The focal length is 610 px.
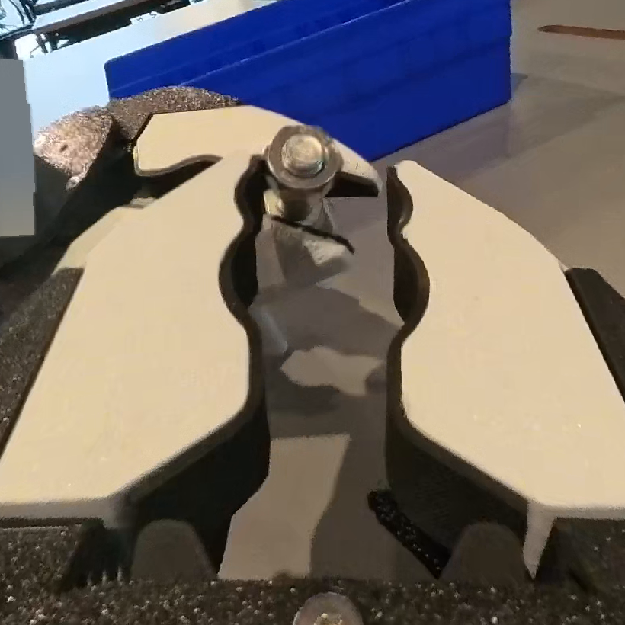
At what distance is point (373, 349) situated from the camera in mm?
275

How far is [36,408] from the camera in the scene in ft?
0.246

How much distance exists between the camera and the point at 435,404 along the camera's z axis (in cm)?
7.4

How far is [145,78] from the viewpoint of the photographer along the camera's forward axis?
52.6 cm

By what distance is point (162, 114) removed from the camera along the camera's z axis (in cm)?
20.7

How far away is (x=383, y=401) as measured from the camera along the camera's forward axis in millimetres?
249

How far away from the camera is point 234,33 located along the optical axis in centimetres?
53.9
